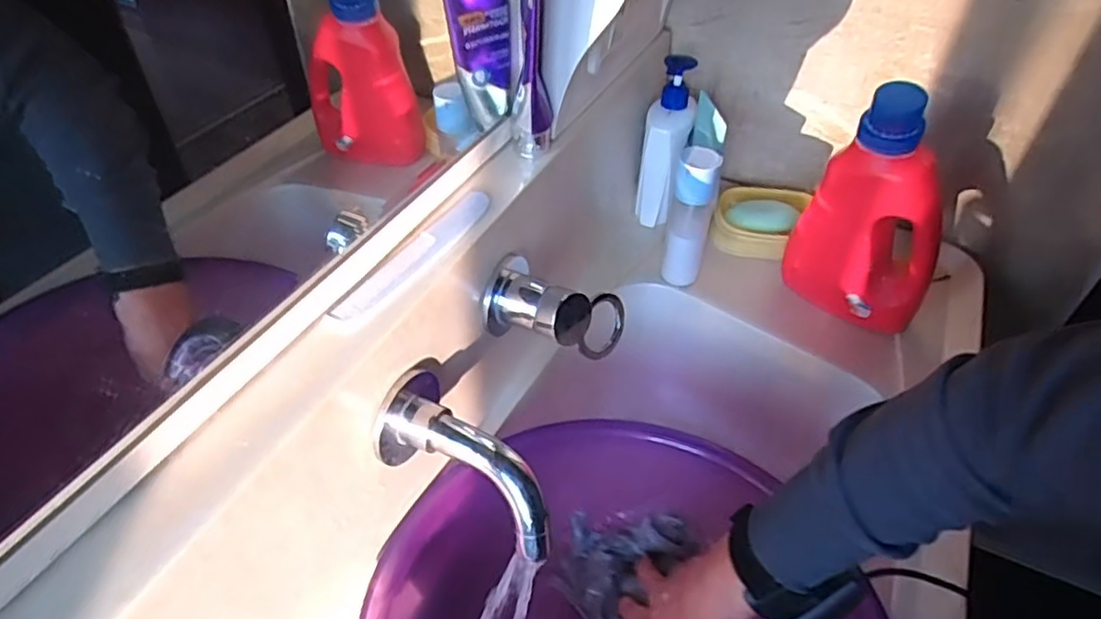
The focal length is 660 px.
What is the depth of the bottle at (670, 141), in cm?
77.3
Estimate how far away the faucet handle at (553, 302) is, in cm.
55.9
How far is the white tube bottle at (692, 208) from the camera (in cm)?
71.7
